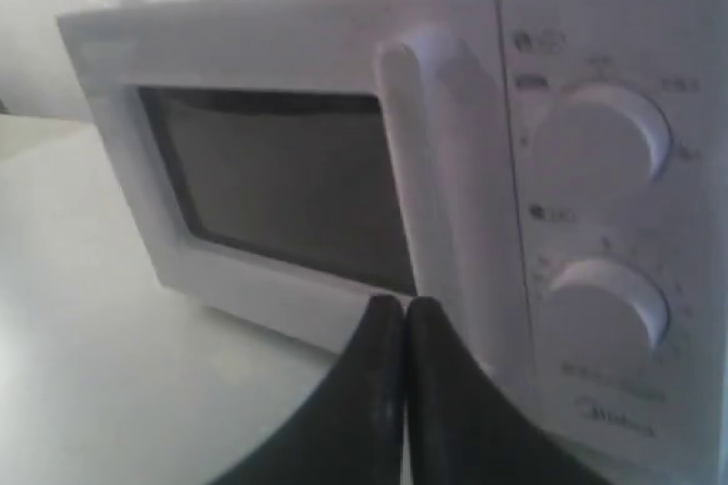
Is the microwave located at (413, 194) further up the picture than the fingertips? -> yes
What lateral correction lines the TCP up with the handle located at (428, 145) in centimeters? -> right 1.4 centimetres
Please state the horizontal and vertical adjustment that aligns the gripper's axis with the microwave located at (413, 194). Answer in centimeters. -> right 0.9 centimetres; down 2.6 centimetres
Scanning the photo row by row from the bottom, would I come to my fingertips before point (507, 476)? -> no
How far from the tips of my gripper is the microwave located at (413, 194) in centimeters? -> about 14.6 centimetres
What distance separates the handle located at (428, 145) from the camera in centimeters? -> about 24.9 centimetres
